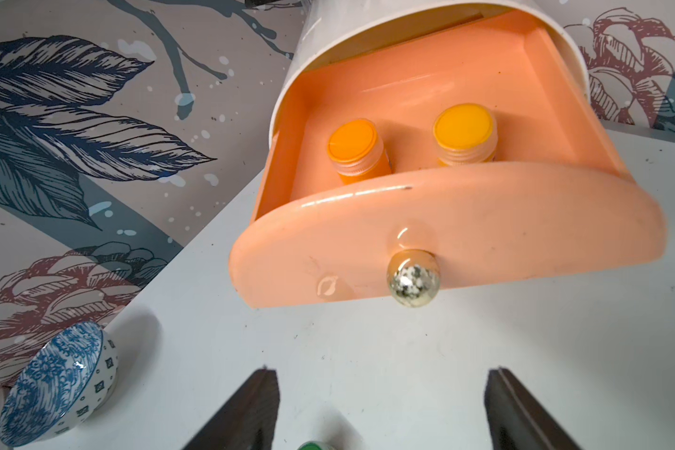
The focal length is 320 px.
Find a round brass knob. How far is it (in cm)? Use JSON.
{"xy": [413, 282], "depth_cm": 12.7}
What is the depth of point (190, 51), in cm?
49.0
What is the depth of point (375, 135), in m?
0.182
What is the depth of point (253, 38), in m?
0.551
